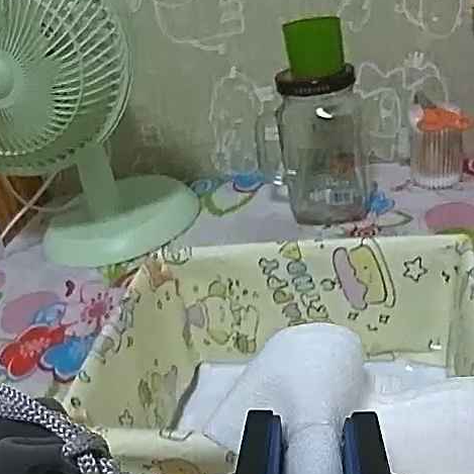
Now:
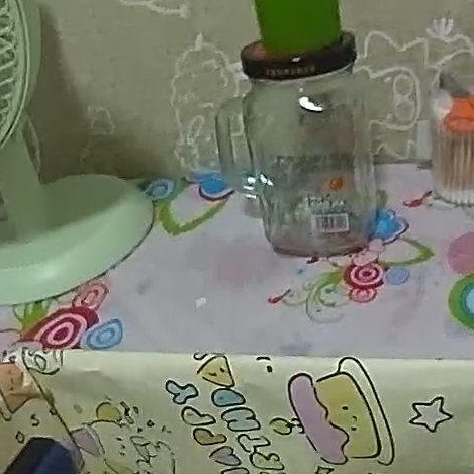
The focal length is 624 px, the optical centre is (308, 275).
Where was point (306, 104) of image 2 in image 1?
[321, 113]
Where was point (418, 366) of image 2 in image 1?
[406, 239]
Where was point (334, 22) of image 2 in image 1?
[340, 55]
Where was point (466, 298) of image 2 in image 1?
hidden
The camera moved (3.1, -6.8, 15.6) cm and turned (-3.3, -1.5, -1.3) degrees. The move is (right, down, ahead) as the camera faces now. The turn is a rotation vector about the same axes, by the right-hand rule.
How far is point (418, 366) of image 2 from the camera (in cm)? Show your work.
Match in image 1: (406, 239)
Lens distortion: small
With the camera's turn undone = (406, 239) rotated by (3.3, 1.5, 1.3) degrees = (425, 205)
Parallax in y = 205 - 366 = -161 px
Pixels from centre = 205 - 275 = -70 px
Depth = (focal length * move down - pixels from centre * move ahead) / parallax = (624 * (-6.8) - (-70) * 15.6) / (-161) = (-4243.2 - (-1092)) / (-161) = -3151.2 / (-161) = 19.6 cm
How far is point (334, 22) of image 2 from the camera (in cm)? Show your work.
Match in image 1: (340, 55)
Lens distortion: too large to triangulate
Estimated depth: about 34.9 cm
